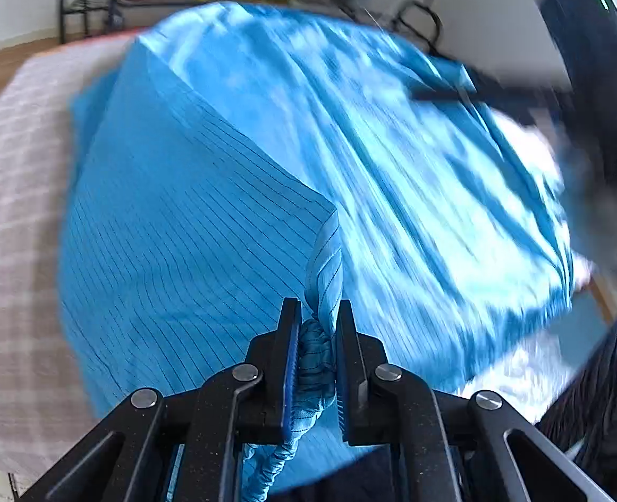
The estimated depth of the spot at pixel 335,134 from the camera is 39 cm.
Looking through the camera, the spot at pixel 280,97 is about 39 cm away.
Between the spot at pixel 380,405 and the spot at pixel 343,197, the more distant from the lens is the spot at pixel 343,197.
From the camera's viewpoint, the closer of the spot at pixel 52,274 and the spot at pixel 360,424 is the spot at pixel 360,424.
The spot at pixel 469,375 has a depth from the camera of 28 cm.
